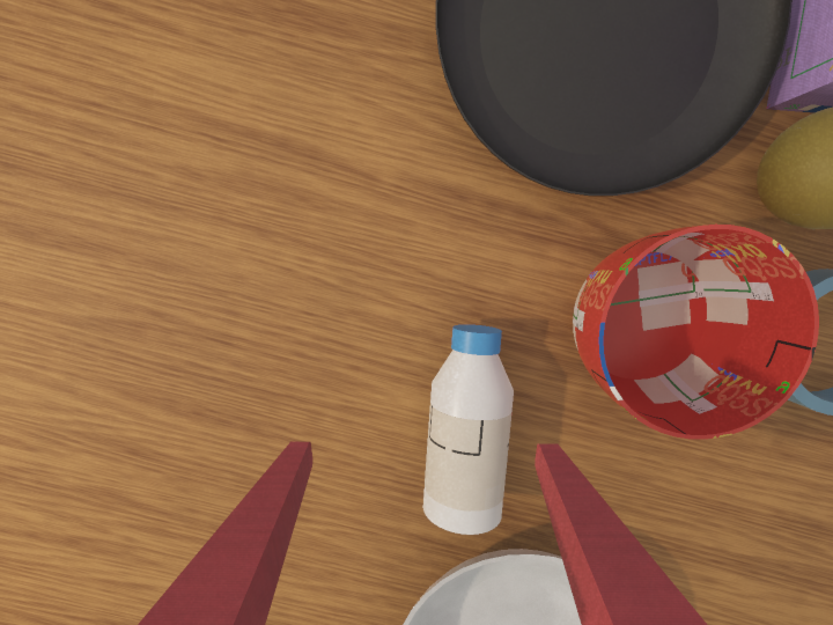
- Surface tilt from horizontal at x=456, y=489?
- 18°
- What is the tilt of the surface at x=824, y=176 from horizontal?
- 50°
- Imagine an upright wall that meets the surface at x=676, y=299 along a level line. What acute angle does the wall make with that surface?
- 90°
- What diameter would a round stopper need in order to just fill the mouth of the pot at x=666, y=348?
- 11 cm
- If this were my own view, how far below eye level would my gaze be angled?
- 82°
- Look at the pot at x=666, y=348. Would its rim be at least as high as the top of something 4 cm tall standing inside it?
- Yes
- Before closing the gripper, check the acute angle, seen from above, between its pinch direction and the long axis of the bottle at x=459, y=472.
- 86°
